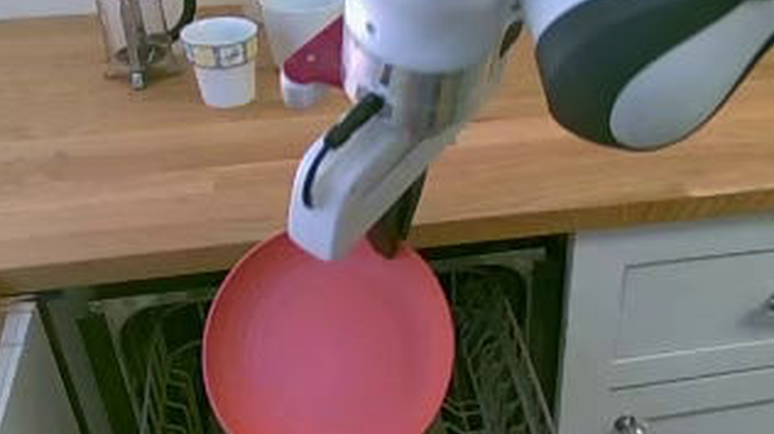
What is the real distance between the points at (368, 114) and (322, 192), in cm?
5.3
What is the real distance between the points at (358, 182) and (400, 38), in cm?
8.9
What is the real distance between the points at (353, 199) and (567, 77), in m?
0.17
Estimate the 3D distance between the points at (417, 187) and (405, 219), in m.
0.03
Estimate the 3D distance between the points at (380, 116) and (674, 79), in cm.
19.0
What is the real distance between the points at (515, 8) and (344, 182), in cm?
13.7
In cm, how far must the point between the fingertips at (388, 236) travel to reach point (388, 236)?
1.8
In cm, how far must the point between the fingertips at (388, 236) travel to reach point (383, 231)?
1.9
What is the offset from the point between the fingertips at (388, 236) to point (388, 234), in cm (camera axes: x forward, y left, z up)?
-2.1, -0.2, 0.0
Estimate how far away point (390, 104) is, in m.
0.56
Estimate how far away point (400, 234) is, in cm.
71.9
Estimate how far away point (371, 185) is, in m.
0.59
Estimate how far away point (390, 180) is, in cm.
61.1
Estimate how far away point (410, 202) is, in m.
0.69
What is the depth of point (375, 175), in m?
0.59
